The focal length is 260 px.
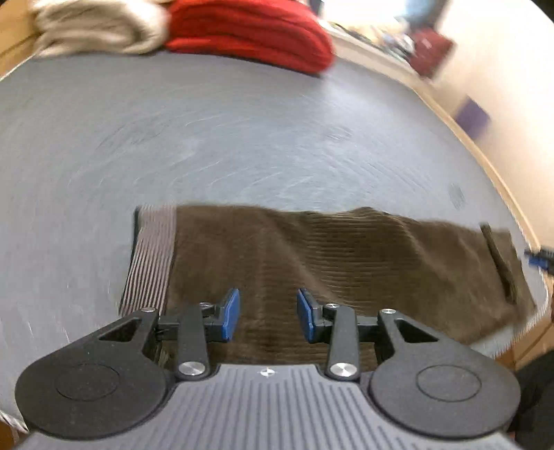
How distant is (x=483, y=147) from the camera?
1104 millimetres

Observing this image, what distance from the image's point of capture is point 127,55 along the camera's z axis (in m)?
0.527

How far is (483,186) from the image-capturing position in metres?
0.683

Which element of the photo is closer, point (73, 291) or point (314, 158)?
point (73, 291)

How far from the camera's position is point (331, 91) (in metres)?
0.678

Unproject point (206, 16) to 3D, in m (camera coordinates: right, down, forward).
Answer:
(-0.187, -0.620, 0.536)

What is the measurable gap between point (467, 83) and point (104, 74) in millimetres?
1974

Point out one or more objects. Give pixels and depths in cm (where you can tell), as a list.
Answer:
- brown corduroy pants (328, 270)
- grey mattress (241, 138): 39.7 cm
- striped waistband (152, 256)

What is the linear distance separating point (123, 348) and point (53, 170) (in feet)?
1.120

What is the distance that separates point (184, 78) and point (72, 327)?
1.784 feet

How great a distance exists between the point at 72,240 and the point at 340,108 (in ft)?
2.127

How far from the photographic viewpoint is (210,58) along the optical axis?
0.614m

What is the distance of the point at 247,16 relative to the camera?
0.553 metres

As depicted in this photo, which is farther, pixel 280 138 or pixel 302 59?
pixel 302 59

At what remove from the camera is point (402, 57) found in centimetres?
119.1

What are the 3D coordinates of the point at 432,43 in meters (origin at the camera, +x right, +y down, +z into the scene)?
(1.001, -1.160, 1.024)

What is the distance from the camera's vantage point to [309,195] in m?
0.360

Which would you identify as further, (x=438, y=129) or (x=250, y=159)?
(x=438, y=129)
